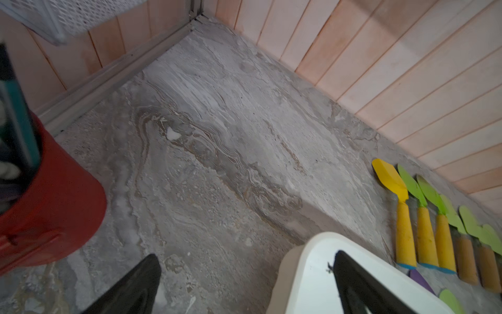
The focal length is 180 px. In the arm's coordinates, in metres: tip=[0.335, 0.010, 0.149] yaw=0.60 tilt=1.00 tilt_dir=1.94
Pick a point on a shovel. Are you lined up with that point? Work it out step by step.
Shovel: at (391, 180)
Spot straight below the gripper: (208, 261)
Error right in the image: about 0.333 m
Error up in the image: about 0.129 m
Image right, in the arm's axes = (cos(yaw), sin(yaw)) = (cos(0.60), sin(0.60)) = (0.825, 0.565)
Image up, in the arm's axes = (-sin(yaw), cos(yaw)) = (-0.565, 0.825)
Move = error right * image right + error up * image up = 0.333 * (0.825, 0.565) + 0.129 * (-0.565, 0.825) = (0.202, 0.295) m
Target = tip + move = (0.335, 0.010) + (0.202, 0.295) = (0.537, 0.305) m
Distance to move = sqrt(0.202^2 + 0.295^2) = 0.358 m
Lined up (within 0.02 m)? 0.358 >= 0.02, so no
